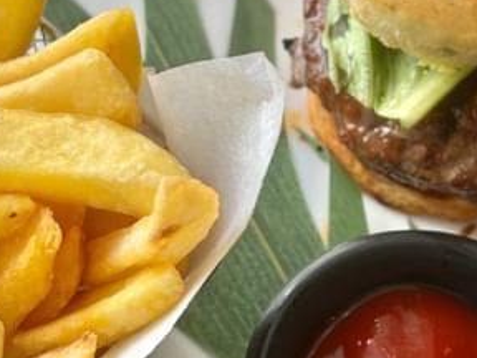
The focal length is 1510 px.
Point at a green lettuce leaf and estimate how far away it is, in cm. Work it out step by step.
Position in the image: (383, 70)
Edges: (325, 33), (434, 105)
Size in pixels = sqrt((434 - 325)^2 + (105 - 33)^2) = 131 px
True size: about 3.3 cm
Distance from the camera = focal length * true size / size in pixels = 1510 * 3.3 / 131 = 38.0 cm
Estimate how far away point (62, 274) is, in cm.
31.7
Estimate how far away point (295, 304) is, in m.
0.336
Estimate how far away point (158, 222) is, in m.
0.305
